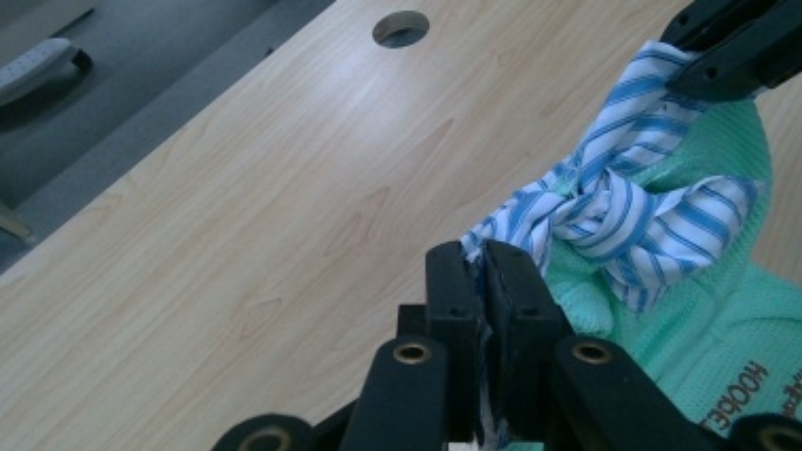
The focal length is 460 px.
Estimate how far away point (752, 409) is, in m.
0.203
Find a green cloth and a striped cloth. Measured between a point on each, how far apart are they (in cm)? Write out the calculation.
Green cloth: pixel (735, 322), depth ~ 22.1 cm
Striped cloth: pixel (648, 236), depth ~ 11.9 cm
Gap across the image ~ 10.0 cm
Depth gap = 22.1 - 11.9 = 10.2 cm
Total distance = sqrt(gap across the image**2 + depth gap**2) = sqrt(10.0**2 + 10.2**2) = 14.3 cm
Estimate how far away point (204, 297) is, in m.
0.286
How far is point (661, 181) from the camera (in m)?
0.140
